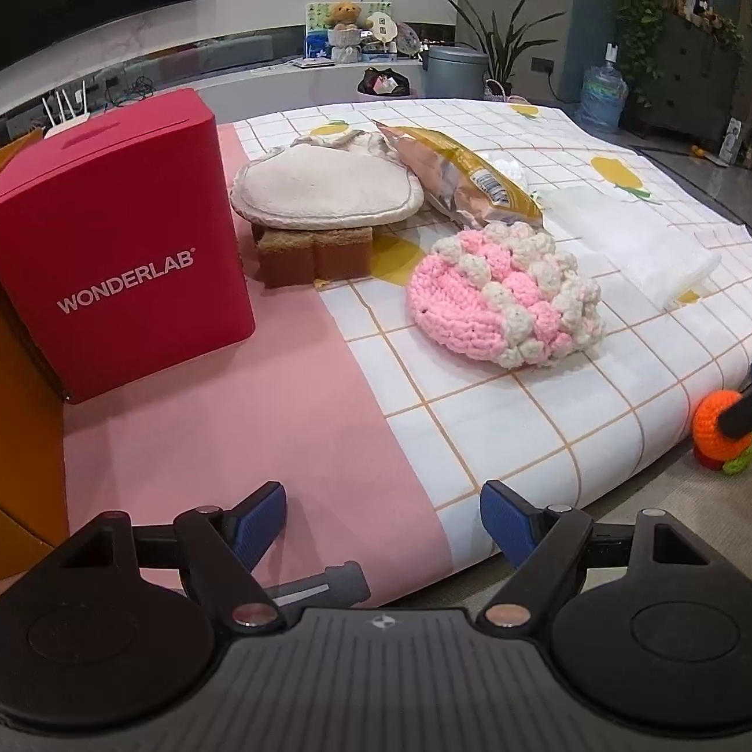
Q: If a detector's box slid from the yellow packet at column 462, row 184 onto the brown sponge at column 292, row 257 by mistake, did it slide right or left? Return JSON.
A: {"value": "left"}
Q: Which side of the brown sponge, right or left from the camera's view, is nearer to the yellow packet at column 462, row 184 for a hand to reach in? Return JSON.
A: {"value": "right"}
